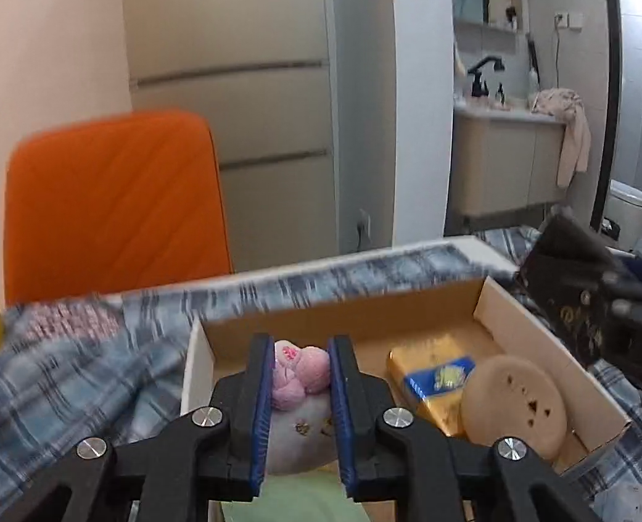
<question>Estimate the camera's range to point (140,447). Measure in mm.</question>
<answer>Around 72 millimeters.</answer>
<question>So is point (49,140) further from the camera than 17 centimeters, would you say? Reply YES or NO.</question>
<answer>YES.</answer>
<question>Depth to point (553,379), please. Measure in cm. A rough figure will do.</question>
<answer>Roughly 22 centimeters from the viewpoint.</answer>
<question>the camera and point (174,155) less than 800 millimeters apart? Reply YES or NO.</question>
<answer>YES.</answer>
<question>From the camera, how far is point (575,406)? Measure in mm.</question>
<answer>The camera is 198 millimeters from point (575,406).</answer>
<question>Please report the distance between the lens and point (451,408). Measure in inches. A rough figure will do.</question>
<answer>Around 8 inches.</answer>
